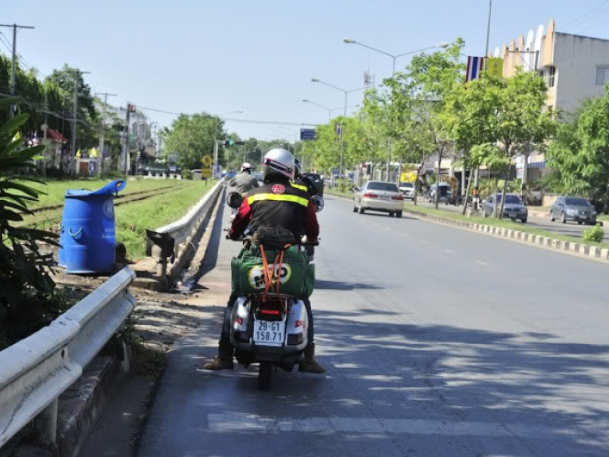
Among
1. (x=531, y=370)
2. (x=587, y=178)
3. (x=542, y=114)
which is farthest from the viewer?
(x=587, y=178)

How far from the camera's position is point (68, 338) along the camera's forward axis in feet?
13.8

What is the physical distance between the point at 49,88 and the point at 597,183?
4086 cm

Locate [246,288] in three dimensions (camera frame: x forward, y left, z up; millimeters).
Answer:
(6064, 388, -400)

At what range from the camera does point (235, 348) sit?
6.32m

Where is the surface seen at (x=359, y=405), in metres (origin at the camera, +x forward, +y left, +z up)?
(5.82, -0.35, -1.13)

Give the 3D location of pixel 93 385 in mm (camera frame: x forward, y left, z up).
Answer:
(5130, 1190, -886)

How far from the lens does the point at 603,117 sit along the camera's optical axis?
178 feet

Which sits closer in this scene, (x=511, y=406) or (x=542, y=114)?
(x=511, y=406)

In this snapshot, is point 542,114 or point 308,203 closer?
point 308,203

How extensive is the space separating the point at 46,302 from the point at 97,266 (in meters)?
4.41

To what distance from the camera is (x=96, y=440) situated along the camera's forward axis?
4.85 metres

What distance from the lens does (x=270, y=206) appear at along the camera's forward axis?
6.42 metres

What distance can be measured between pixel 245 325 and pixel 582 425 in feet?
7.28

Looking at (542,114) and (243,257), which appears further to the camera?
(542,114)

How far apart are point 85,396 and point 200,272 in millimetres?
9473

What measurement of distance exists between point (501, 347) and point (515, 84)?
2845 centimetres

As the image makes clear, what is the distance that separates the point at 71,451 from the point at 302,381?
8.00 feet

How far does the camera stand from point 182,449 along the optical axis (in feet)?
15.7

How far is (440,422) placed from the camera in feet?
17.8

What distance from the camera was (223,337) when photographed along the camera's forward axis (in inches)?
255

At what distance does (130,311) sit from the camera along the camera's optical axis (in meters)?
6.46

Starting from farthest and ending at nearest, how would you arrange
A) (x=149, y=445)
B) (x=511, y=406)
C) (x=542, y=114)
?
(x=542, y=114) → (x=511, y=406) → (x=149, y=445)
